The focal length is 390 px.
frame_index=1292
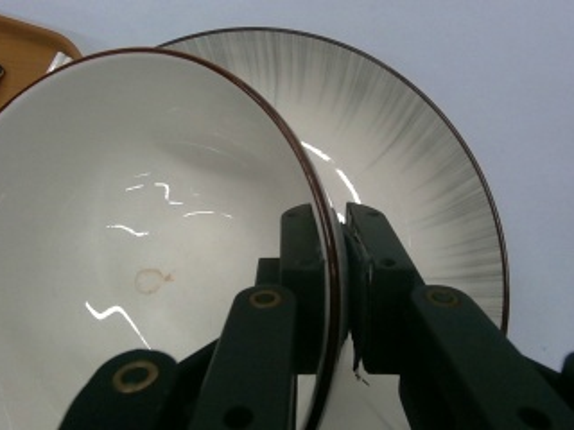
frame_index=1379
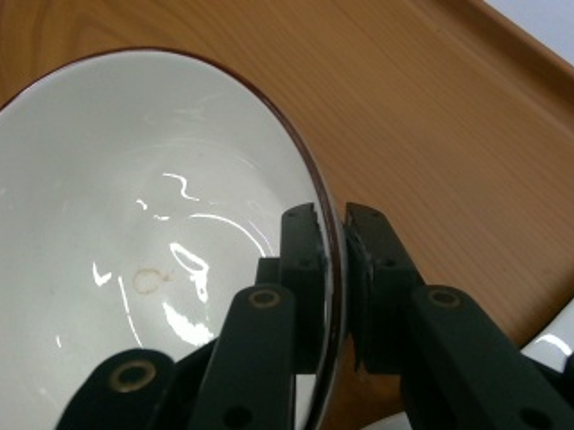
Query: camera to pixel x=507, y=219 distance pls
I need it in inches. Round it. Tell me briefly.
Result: I'd estimate 5 inches.
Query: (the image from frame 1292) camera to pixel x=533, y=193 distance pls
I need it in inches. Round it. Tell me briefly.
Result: 6 inches, roughly.
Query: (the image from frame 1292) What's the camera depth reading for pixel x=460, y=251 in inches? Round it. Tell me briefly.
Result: It's 5 inches away.
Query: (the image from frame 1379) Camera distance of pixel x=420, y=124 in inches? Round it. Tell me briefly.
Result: About 6 inches from the camera.
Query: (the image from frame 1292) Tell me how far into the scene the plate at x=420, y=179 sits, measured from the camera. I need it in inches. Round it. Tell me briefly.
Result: It's about 5 inches away.
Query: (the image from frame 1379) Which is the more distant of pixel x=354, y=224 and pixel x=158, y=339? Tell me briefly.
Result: Farther: pixel x=158, y=339
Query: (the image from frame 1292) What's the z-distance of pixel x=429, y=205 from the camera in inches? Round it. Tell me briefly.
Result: Pixel x=429, y=205 sits about 5 inches away.
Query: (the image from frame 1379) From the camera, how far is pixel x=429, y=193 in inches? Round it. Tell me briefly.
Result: Maybe 5 inches.
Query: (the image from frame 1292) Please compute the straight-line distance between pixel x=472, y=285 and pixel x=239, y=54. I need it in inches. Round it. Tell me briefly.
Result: I'd say 5 inches.
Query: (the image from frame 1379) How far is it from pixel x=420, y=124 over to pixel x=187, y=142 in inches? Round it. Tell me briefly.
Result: approx 3 inches
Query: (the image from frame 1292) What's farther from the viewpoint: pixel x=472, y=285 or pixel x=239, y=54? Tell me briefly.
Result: Pixel x=239, y=54, I'd say.
